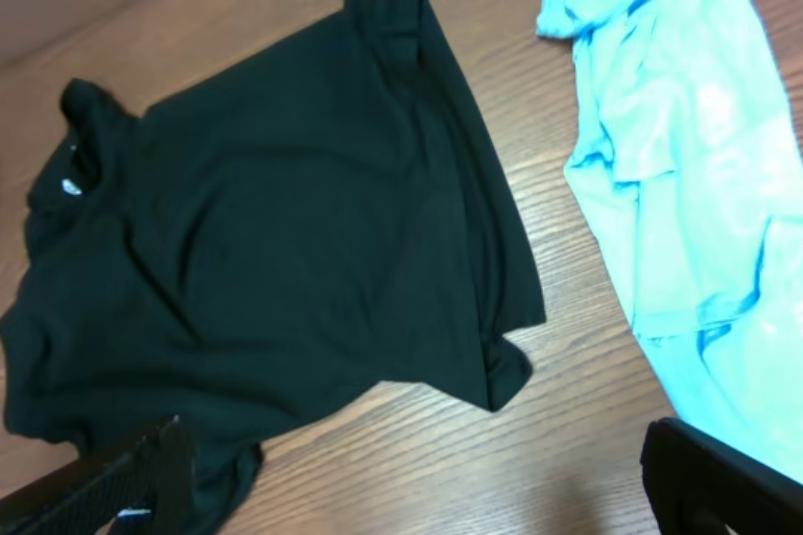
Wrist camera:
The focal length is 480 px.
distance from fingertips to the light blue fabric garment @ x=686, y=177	15.4 inches
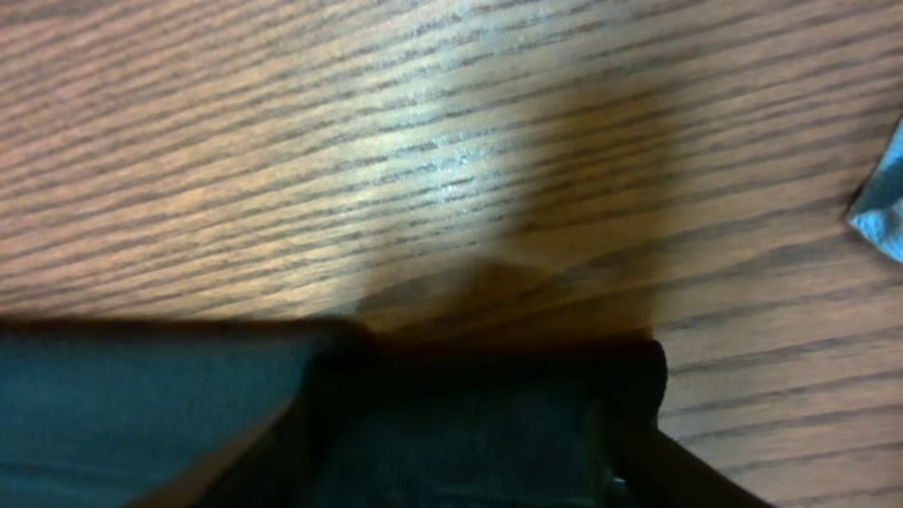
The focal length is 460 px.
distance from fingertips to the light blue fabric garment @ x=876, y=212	3.6 inches
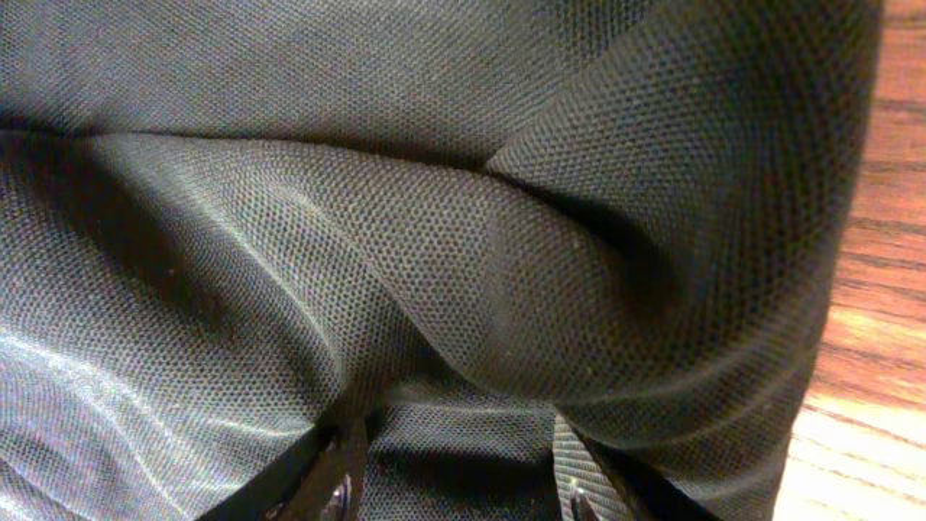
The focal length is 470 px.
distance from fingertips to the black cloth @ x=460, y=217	1.8 inches
